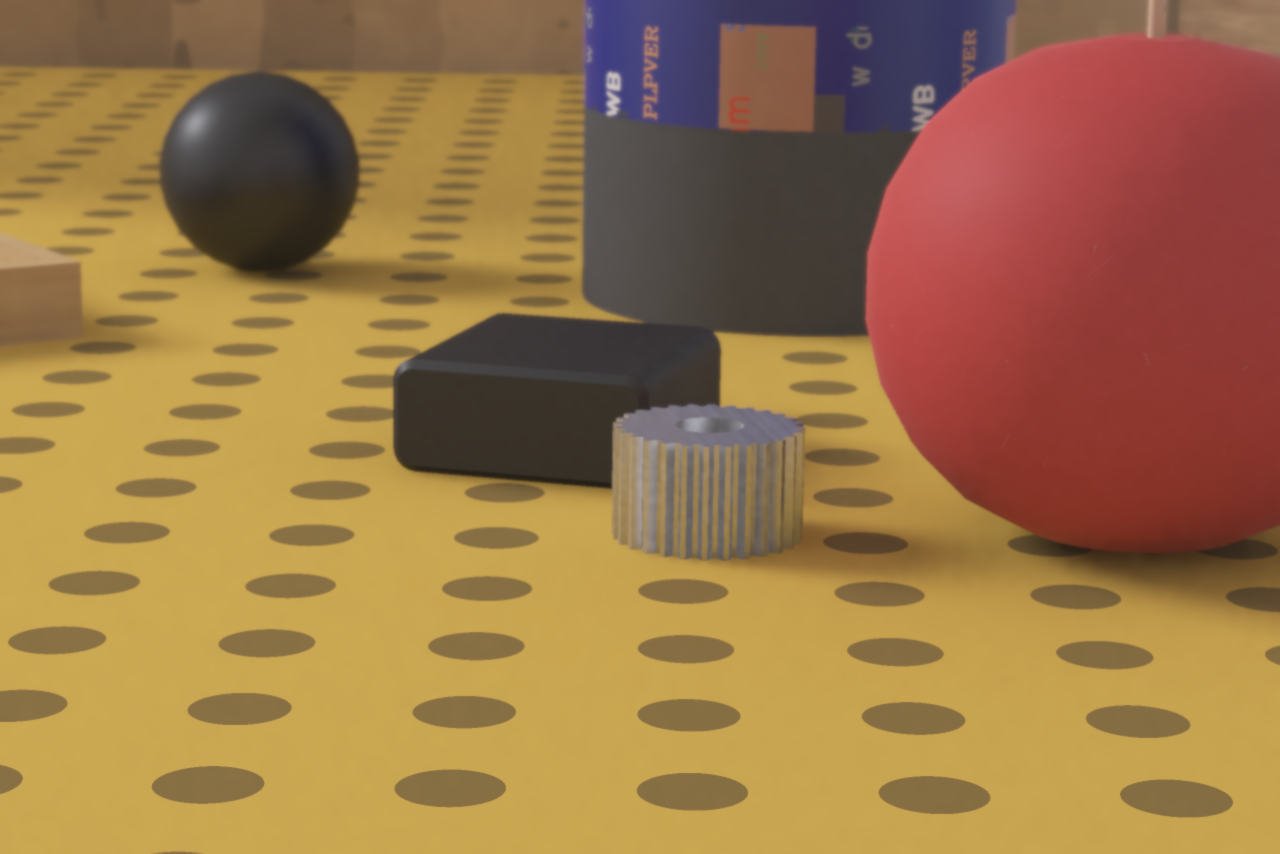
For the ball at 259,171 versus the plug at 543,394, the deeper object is the ball.
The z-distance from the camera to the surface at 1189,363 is 40 cm.
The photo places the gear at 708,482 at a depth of 43 cm.
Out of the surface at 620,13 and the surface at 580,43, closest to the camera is the surface at 620,13.
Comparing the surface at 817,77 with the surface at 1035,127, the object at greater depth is the surface at 817,77.
